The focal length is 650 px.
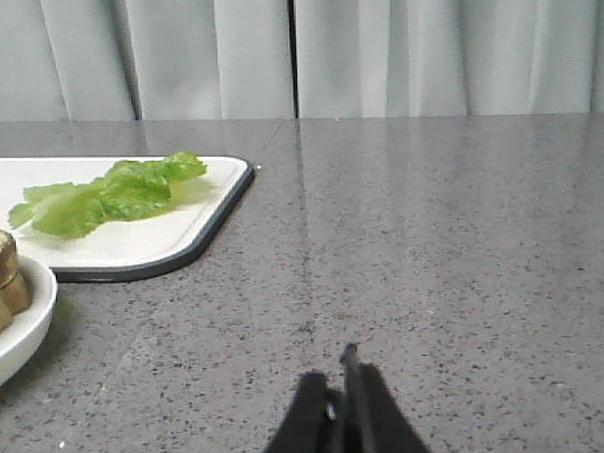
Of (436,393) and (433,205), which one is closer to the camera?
(436,393)

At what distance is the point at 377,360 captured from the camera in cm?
29.8

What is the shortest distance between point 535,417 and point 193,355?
0.510 ft

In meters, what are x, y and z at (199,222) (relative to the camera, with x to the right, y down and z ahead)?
(-0.071, -0.003, 0.456)

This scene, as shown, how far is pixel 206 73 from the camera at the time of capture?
79.5 centimetres

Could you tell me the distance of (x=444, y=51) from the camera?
0.720 metres

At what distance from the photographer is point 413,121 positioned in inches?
29.09

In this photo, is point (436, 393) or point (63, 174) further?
point (63, 174)

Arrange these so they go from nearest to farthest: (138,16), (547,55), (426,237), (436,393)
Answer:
(436,393) < (426,237) < (547,55) < (138,16)

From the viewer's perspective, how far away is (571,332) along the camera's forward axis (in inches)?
12.21

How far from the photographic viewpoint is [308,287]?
371 mm

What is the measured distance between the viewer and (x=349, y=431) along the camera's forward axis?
91 mm

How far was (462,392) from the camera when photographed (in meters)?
0.273

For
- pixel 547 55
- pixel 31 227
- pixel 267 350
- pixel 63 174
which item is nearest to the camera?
pixel 267 350

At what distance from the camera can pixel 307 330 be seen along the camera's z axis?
32.8 cm

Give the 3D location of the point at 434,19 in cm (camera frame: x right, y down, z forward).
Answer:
(14.3, -22.2, 70.6)

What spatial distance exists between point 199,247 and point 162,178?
3.16 inches

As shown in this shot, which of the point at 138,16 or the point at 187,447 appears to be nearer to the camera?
the point at 187,447

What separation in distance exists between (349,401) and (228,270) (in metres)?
0.304

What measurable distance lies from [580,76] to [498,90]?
0.289 feet

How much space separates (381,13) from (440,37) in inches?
2.72

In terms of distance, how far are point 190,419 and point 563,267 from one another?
0.232m

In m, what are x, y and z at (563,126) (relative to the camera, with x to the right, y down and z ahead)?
(0.274, -0.104, 0.680)
